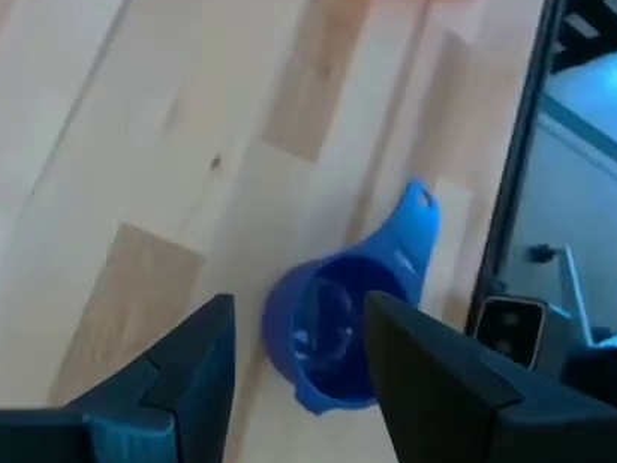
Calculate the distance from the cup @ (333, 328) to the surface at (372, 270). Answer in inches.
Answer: about 1.6 inches
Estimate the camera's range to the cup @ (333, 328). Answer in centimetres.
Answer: about 27.2 centimetres
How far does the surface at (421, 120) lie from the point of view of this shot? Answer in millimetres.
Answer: about 332 millimetres
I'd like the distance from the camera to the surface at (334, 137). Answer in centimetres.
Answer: about 29.8 centimetres
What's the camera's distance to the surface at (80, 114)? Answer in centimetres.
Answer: about 22.7 centimetres
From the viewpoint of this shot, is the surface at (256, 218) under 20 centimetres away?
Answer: no
